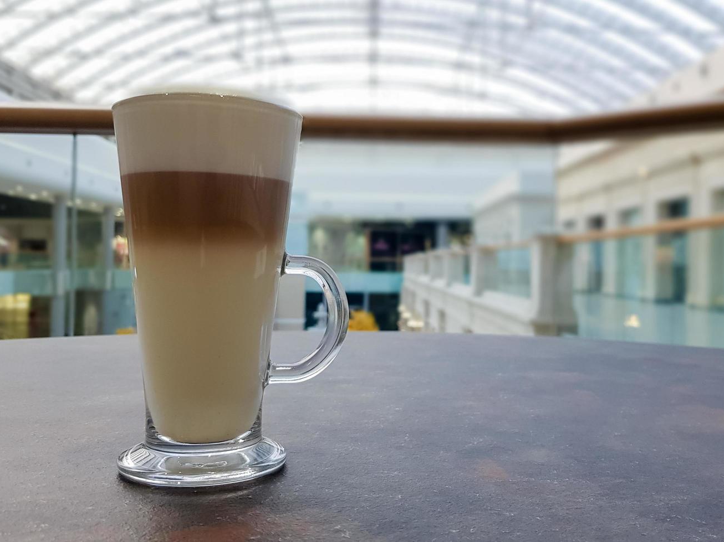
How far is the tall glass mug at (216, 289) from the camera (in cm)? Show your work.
Opposite edges: (228, 94), (233, 485)
Physical size ~ 20.2 cm
Size in pixels = sqrt((233 - 228)**2 + (485 - 94)**2) = 391 px
Focal length ~ 730 px
Distance from the camera = focal length * physical size / size in pixels = 730 * 20.2 / 391 = 37.7 cm
